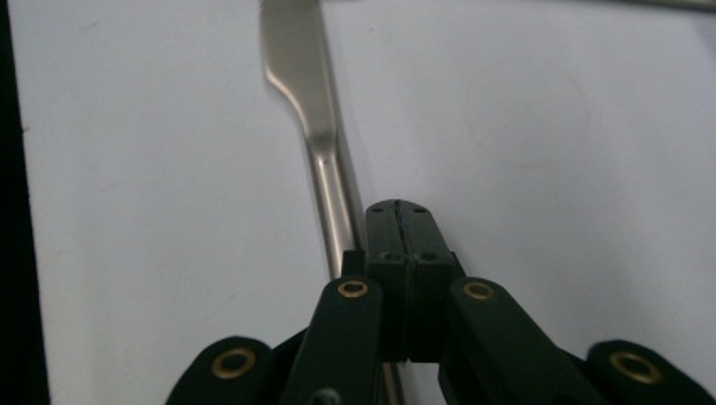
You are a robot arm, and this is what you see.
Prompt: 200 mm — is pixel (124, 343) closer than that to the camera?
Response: yes

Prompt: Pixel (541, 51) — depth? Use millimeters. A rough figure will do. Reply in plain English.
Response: It's about 124 mm away.

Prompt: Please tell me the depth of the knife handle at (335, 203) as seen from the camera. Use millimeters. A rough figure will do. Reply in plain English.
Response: About 105 mm from the camera.

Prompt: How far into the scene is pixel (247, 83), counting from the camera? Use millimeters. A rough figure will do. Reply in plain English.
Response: It's 131 mm away.

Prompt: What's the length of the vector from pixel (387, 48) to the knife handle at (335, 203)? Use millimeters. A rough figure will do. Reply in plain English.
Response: The distance is about 62 mm.

